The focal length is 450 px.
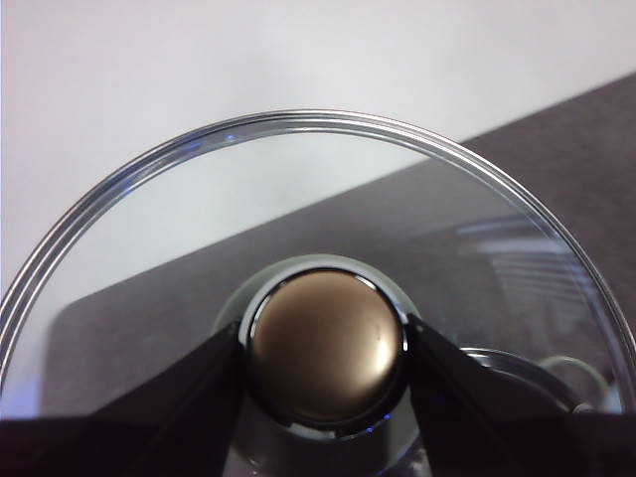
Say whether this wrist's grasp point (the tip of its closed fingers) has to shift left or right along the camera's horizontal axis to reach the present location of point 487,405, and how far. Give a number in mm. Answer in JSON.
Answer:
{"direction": "right", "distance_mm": 29}

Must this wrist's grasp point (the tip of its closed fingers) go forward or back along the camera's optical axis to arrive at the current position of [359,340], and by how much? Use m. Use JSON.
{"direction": "back", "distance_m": 0.025}

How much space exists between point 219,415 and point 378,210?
70.2 cm

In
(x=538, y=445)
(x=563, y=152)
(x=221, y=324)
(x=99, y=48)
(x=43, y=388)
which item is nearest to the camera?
(x=538, y=445)

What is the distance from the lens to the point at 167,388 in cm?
9.1

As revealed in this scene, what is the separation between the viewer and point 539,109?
881mm

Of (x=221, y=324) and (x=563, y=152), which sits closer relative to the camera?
(x=221, y=324)

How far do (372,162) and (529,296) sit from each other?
363 millimetres

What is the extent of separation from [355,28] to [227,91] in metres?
0.21

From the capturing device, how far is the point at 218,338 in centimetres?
11.5

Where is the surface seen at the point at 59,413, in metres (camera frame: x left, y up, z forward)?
(0.403, -0.265, 0.685)

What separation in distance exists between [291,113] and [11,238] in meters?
0.72

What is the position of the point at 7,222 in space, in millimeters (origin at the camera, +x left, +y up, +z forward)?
(489, 26, 696)

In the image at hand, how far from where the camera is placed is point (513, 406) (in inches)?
3.28

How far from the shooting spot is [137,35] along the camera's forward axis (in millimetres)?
597

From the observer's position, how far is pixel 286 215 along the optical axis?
0.84 metres

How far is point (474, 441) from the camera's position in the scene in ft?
0.27

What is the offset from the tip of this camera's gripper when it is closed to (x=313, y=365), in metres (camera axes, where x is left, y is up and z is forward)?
(0.003, -0.003, -0.027)

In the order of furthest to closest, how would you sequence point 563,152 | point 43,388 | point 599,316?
point 563,152, point 43,388, point 599,316

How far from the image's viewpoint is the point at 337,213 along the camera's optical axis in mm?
810

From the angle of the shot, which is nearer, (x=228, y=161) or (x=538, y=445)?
(x=538, y=445)

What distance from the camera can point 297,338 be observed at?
108mm

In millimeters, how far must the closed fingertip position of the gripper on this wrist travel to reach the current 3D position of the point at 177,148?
88

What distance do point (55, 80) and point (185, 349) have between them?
0.42 m

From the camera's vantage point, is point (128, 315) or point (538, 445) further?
point (128, 315)

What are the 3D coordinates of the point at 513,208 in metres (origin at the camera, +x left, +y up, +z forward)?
(-0.078, 0.013, 0.189)

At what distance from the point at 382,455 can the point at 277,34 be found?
64.0 centimetres
